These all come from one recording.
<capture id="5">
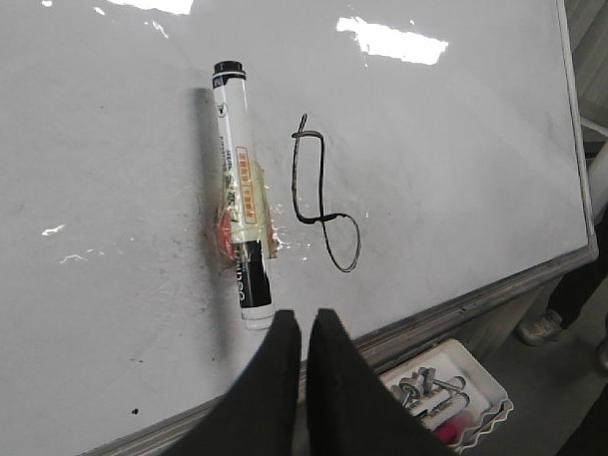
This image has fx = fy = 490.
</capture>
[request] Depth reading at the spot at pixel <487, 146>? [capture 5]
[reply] About 428 millimeters
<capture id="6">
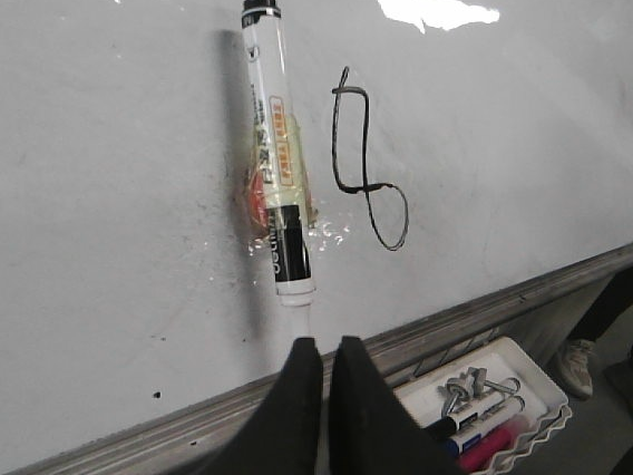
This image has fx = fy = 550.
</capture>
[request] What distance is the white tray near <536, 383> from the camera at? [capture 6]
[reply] About 569 millimeters
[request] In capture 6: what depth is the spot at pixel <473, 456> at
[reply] About 453 millimeters
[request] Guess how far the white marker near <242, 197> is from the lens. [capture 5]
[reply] About 212 millimeters
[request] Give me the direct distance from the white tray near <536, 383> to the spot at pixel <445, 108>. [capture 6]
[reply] About 372 millimeters
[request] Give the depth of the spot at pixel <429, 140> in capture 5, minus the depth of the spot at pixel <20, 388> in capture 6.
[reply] 193 millimeters
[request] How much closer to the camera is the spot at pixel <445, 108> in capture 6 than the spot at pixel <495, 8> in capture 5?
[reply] 134 millimeters
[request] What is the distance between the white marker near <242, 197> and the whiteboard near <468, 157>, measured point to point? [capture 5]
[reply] About 254 millimeters
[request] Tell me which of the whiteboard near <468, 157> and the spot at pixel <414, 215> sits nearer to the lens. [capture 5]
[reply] The spot at pixel <414, 215>
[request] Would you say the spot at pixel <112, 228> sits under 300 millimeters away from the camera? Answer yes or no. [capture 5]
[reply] Yes
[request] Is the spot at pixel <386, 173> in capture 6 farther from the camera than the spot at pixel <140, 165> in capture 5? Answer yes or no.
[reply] Yes
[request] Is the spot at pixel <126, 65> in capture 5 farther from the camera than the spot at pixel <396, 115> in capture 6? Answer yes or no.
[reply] No
